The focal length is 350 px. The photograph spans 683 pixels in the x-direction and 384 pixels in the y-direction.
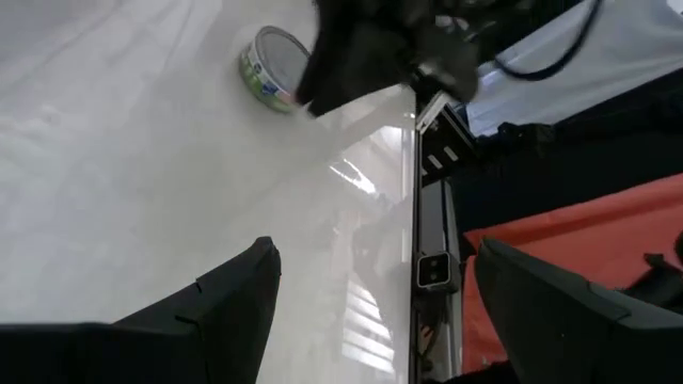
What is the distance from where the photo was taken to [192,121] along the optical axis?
0.282 metres

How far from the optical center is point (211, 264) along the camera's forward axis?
0.247 m

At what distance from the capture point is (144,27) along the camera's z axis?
0.282 m

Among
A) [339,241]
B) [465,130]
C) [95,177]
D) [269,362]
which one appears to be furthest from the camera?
[465,130]

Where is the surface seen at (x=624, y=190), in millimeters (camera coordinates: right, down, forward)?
(1397, -24, 1703)

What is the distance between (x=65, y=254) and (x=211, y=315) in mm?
179

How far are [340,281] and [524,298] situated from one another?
269 mm

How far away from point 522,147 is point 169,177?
73.5 centimetres

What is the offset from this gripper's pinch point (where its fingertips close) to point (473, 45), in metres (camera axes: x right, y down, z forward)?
(0.064, -0.106, 0.089)

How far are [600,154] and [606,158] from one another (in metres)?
0.041

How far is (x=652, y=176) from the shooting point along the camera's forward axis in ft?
5.432

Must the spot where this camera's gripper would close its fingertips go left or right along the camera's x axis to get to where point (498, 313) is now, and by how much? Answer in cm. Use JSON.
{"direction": "right", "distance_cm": 3.0}

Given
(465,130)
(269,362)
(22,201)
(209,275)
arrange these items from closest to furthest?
(209,275), (22,201), (269,362), (465,130)

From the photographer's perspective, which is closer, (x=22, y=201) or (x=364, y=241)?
(x=22, y=201)

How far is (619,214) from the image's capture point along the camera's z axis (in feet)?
5.545

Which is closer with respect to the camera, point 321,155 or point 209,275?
point 209,275

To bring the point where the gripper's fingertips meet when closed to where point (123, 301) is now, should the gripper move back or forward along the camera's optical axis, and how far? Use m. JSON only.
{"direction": "forward", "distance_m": 0.089}

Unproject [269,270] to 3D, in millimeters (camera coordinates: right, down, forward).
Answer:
(-20, 20, 92)

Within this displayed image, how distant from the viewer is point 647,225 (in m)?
1.607

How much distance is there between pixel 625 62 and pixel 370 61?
2.497 m

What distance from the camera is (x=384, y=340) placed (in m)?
0.351

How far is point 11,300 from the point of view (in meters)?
0.165

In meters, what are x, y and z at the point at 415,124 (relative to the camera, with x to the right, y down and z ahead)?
(0.131, -0.131, 0.637)

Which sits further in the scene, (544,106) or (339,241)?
(544,106)

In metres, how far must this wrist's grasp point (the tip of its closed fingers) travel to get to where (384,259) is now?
0.303

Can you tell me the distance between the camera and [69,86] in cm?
22.2

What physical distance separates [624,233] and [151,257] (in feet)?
6.786
